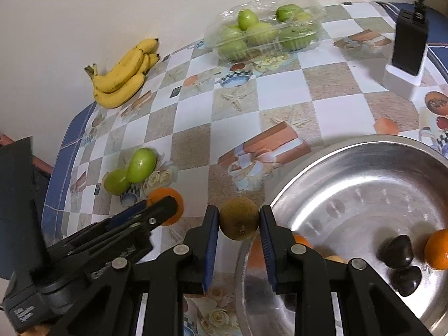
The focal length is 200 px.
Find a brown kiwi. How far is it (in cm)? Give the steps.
Pixel: (239, 218)
Edges: (239, 196), (239, 240)
Span in the image = 240 - 196 = 44 px
Real span: about 2.6 cm
Depth = focal length * real span / span in the image = 200 * 2.6 / 44 = 11.8 cm
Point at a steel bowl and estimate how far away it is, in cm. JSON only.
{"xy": [363, 148], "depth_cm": 14.6}
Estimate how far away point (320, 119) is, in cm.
20.5
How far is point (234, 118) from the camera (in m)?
0.250
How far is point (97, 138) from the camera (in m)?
0.401
